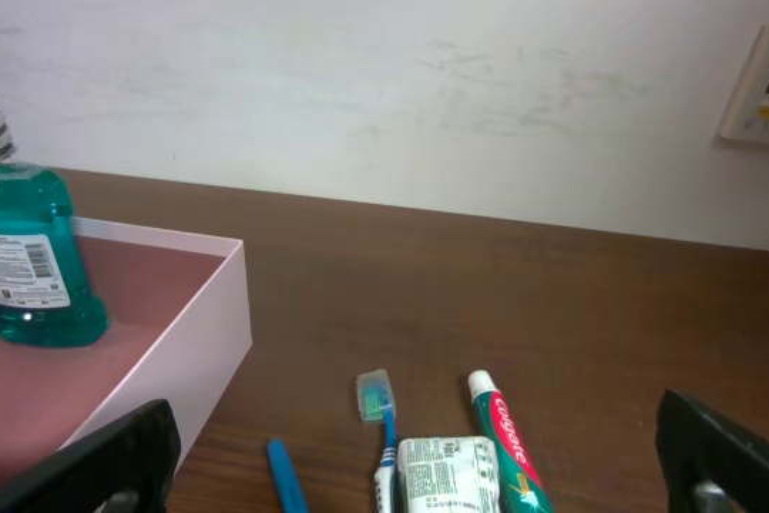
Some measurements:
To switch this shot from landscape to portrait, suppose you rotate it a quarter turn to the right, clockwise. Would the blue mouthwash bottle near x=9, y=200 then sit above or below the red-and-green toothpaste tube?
above
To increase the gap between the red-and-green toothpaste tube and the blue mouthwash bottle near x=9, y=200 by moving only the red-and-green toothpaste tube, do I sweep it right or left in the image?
right
